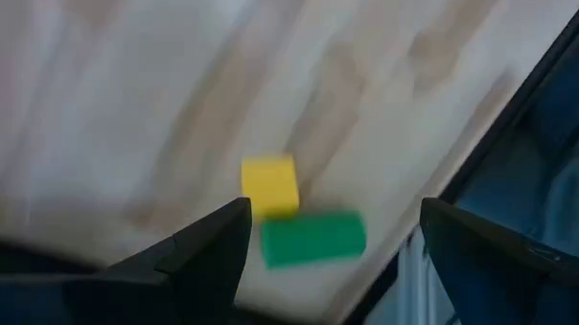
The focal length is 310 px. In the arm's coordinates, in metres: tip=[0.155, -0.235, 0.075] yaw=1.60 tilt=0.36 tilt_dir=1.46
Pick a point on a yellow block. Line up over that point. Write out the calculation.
Yellow block: pixel (270, 185)
Where the gripper would land: (277, 137)
Offset right in the image ≈ -0.009 m
Offset up in the image ≈ -0.024 m
Image right, in the arm's axes = (cos(yaw), sin(yaw)) = (cos(1.60), sin(1.60)) = (-0.029, 1.000)
Image up, in the arm's axes = (-sin(yaw), cos(yaw)) = (-1.000, -0.029)
Move = offset right × image right + offset up × image up = -0.009 × (-0.029, 1.000) + (-0.024) × (-1.000, -0.029) = (0.024, -0.008) m
New position = tip + move = (0.155, -0.235) + (0.024, -0.008) = (0.179, -0.243) m
Length of the move = √(0.024² + (-0.008)²) = 0.025 m
Lined up already (within 0.02 m)? 0.025 ≥ 0.02, so no
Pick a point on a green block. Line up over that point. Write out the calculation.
Green block: pixel (312, 236)
Where the gripper would land: (277, 137)
Offset right in the image ≈ 0.011 m
Offset up in the image ≈ -0.053 m
Image right, in the arm's axes = (cos(yaw), sin(yaw)) = (cos(1.60), sin(1.60)) = (-0.029, 1.000)
Image up, in the arm's axes = (-sin(yaw), cos(yaw)) = (-1.000, -0.029)
Move = offset right × image right + offset up × image up = 0.011 × (-0.029, 1.000) + (-0.053) × (-1.000, -0.029) = (0.053, 0.013) m
New position = tip + move = (0.155, -0.235) + (0.053, 0.013) = (0.208, -0.222) m
Length of the move = √(0.053² + 0.013²) = 0.055 m
Lined up already (within 0.02 m)? 0.055 ≥ 0.02, so no
